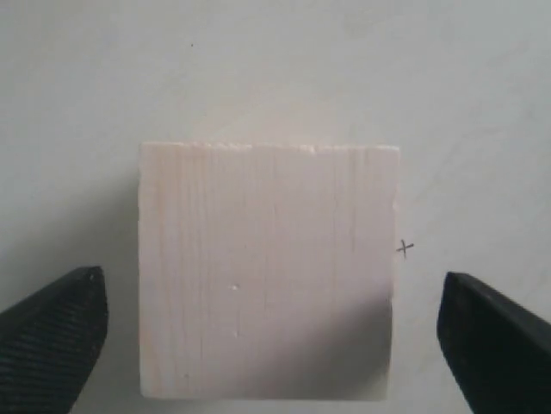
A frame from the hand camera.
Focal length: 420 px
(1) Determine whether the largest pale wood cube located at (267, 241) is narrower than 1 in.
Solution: nope
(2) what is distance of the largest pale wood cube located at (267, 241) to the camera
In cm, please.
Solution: 13.2 cm
